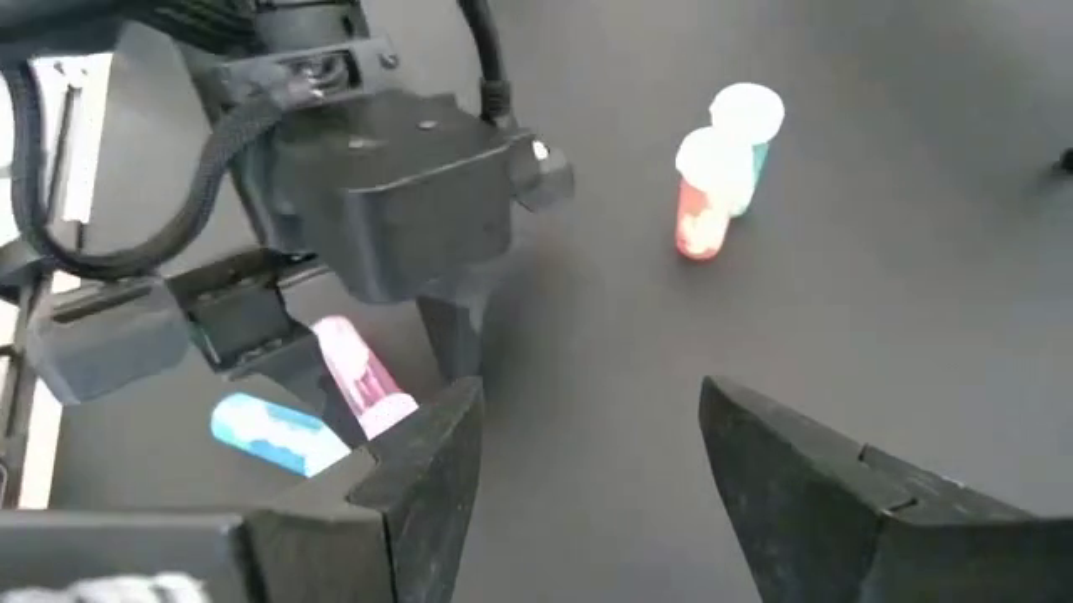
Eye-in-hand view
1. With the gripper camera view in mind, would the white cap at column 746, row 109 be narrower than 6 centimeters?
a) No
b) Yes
b)
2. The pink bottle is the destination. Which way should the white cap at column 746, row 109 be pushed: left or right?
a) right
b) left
b)
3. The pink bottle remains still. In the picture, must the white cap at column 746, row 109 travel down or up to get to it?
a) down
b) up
a)
